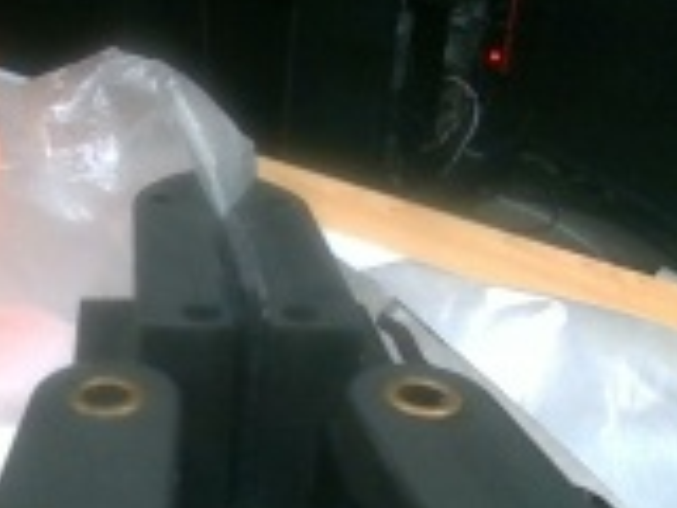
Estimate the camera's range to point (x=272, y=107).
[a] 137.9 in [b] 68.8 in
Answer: b
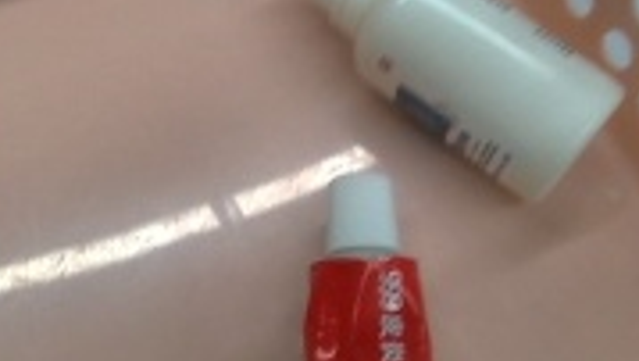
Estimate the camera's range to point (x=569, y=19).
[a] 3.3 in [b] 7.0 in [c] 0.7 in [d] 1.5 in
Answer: b
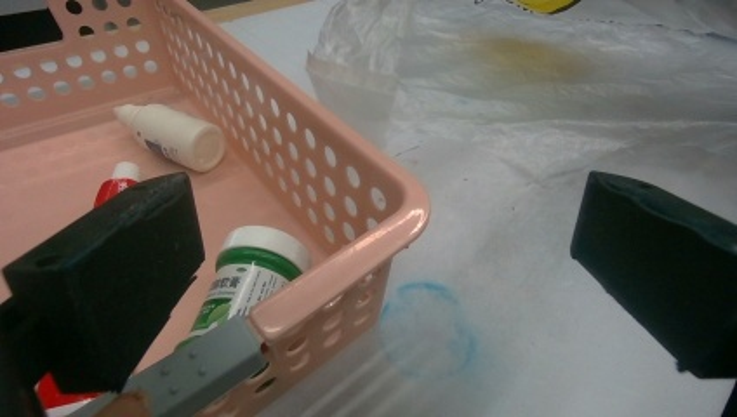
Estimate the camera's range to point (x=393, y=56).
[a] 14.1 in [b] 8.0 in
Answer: a
